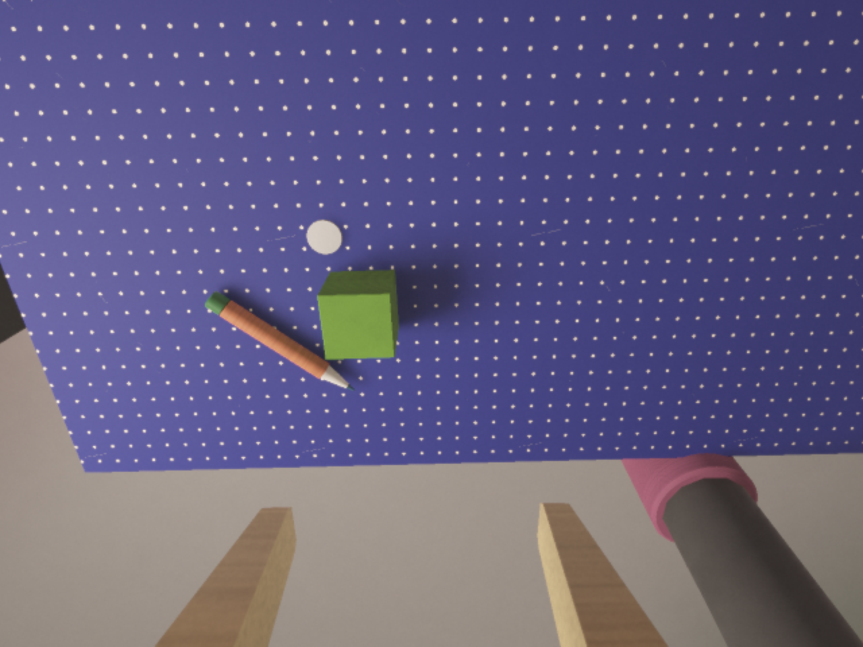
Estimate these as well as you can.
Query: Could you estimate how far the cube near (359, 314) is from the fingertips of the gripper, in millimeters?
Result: 242 millimeters
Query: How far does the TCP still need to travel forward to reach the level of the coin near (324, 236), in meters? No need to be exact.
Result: 0.27 meters
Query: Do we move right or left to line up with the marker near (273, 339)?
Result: left
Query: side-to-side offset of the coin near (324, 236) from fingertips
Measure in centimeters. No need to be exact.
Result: 7 centimeters to the left
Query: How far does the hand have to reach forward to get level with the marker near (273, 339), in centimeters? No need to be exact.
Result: 27 centimeters
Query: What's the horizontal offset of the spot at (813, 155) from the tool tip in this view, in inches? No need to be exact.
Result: 10 inches to the right
